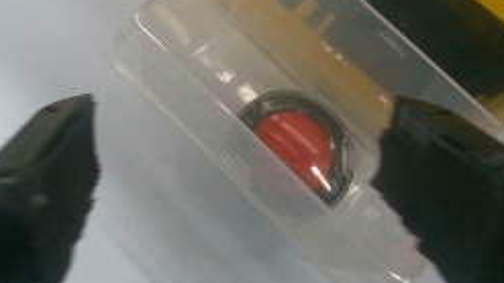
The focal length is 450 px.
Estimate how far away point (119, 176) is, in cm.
22.8
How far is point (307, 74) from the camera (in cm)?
23.9
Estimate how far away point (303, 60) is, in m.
0.231
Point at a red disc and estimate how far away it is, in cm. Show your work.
Pixel: (292, 135)
Endpoints: (273, 115), (330, 171)
Span in the image = sqrt((330 - 273)**2 + (171 - 115)**2) = 80 px
Actual span ~ 3.7 cm
Distance from the camera = focal length * actual span / span in the image = 450 * 3.7 / 80 = 20.8 cm
